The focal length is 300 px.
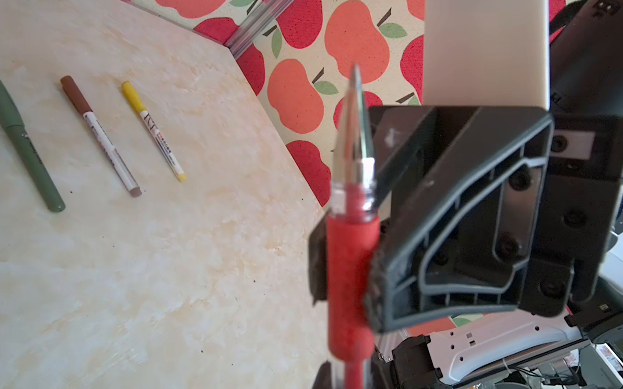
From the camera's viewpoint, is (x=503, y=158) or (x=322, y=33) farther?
(x=322, y=33)

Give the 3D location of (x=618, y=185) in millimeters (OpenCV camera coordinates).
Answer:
(100, -3, 86)

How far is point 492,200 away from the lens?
91 millimetres

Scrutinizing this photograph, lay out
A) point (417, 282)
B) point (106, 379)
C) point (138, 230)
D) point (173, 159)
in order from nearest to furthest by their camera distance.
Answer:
point (417, 282) < point (106, 379) < point (138, 230) < point (173, 159)

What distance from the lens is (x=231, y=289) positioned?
1.343 ft

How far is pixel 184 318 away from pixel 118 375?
0.253 ft

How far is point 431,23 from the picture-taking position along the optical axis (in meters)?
0.12

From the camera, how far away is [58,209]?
30.2 cm

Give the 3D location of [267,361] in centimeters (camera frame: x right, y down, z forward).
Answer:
(-5.4, 20.2, 39.3)

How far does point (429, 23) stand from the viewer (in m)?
0.12

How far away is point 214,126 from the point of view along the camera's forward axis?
574 millimetres

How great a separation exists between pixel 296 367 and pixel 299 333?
0.160 ft

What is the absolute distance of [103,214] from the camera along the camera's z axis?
335 millimetres

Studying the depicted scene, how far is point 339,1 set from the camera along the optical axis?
0.74 meters

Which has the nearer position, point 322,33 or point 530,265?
point 530,265

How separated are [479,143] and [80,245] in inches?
13.60

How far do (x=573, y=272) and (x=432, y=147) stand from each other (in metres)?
0.06

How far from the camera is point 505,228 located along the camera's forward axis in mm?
95

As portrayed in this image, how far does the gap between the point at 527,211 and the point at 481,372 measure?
24.07 inches

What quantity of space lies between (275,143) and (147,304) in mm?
474

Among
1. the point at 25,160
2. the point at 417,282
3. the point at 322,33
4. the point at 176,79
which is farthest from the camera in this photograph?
the point at 322,33

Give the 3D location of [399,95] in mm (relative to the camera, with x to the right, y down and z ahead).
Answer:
(216, -225, 715)

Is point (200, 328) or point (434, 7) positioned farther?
point (200, 328)
